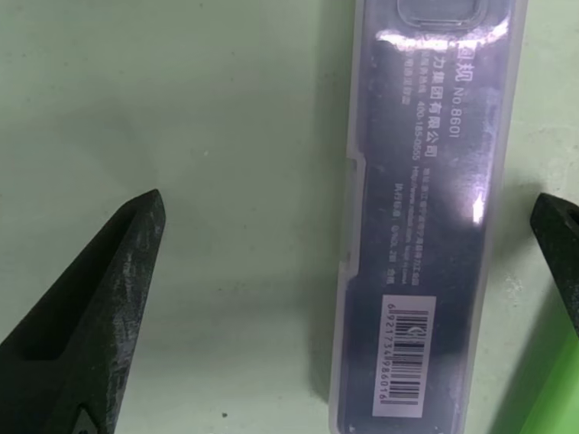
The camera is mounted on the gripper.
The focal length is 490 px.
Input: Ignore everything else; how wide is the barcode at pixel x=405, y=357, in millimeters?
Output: Roughly 13 mm.
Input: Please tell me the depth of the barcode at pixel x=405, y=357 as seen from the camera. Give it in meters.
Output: Looks like 0.124 m.
